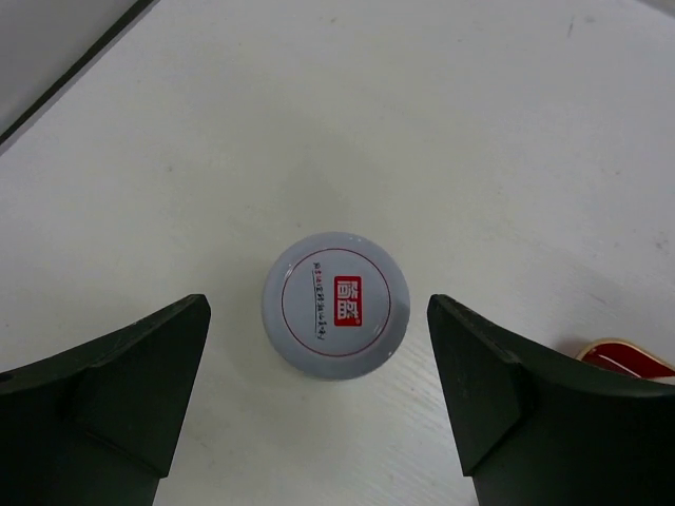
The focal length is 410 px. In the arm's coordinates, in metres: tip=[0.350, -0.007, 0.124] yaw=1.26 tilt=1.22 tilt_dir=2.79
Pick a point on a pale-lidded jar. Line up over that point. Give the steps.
Pale-lidded jar: at (335, 304)
Going straight down, the gripper lands at: (313, 314)
Error right in the picture ≈ 0.009 m
Error up in the picture ≈ 0.004 m
Picture right, in the arm's axes = (cos(yaw), sin(yaw)) = (cos(1.26), sin(1.26)) = (0.306, 0.952)
Picture up, in the arm's axes = (-sin(yaw), cos(yaw)) = (-0.952, 0.306)
Move = error right · picture right + error up · picture up = 0.009 · (0.306, 0.952) + 0.004 · (-0.952, 0.306) = (-0.001, 0.010) m
Goal = tip + move = (0.350, -0.007) + (-0.001, 0.010) = (0.349, 0.003) m
Length of the move = √((-0.001)² + 0.010²) = 0.010 m
Already lined up (within 0.02 m)? 0.010 < 0.02, so yes
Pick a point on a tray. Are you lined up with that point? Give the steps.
Tray: at (622, 353)
Going straight down, the gripper lands at: (313, 314)
Error right in the picture ≈ 0.194 m
Error up in the picture ≈ -0.007 m
Picture right, in the arm's axes = (cos(yaw), sin(yaw)) = (cos(1.26), sin(1.26)) = (0.306, 0.952)
Picture up, in the arm's axes = (-sin(yaw), cos(yaw)) = (-0.952, 0.306)
Move = error right · picture right + error up · picture up = 0.194 · (0.306, 0.952) + (-0.007) · (-0.952, 0.306) = (0.066, 0.183) m
Goal = tip + move = (0.350, -0.007) + (0.066, 0.183) = (0.416, 0.176) m
Length of the move = √(0.066² + 0.183²) = 0.195 m
Lined up (within 0.02 m)? 0.195 ≥ 0.02, so no
